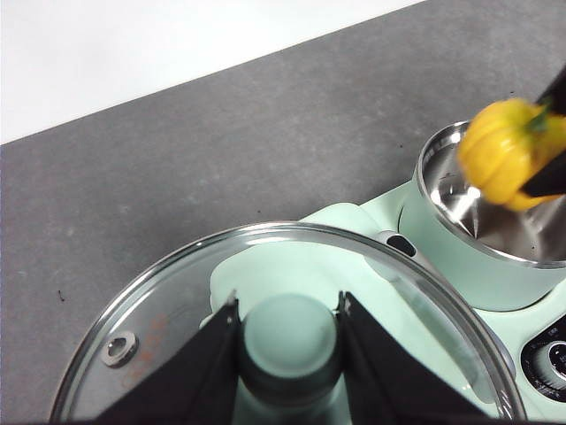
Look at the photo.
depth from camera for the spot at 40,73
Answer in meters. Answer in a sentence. The spot at 40,73 appears at a camera distance of 0.515 m.
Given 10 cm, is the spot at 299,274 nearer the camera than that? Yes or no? no
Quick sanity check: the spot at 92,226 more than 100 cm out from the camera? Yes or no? no
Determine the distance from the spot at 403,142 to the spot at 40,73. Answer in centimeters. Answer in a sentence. Going straight from the spot at 403,142 to the spot at 40,73 covers 48.8 cm.
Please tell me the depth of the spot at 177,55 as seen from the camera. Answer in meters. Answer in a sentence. In camera coordinates, the spot at 177,55 has a depth of 0.601 m.
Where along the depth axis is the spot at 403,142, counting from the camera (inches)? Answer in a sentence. The spot at 403,142 sits 22.3 in from the camera.
